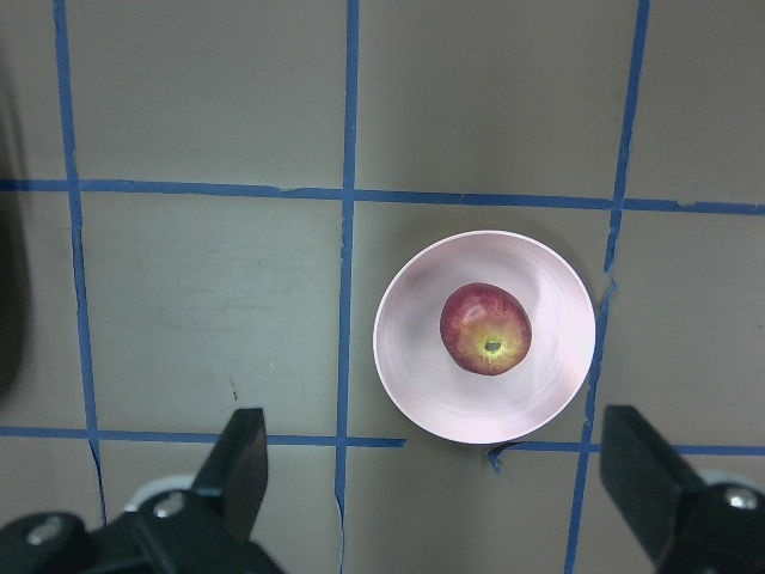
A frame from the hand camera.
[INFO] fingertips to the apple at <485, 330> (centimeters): 28.5
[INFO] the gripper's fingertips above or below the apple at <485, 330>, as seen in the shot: below
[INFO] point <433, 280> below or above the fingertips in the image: above
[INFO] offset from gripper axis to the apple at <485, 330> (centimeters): 5.5 to the right, then 5.4 down
